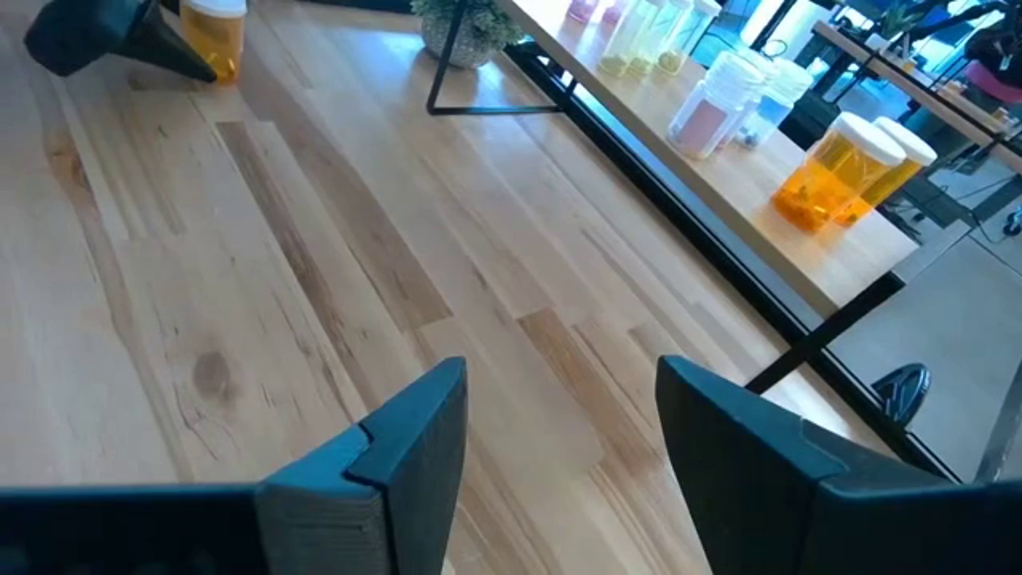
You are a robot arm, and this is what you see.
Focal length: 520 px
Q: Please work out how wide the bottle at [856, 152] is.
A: 0.042 m
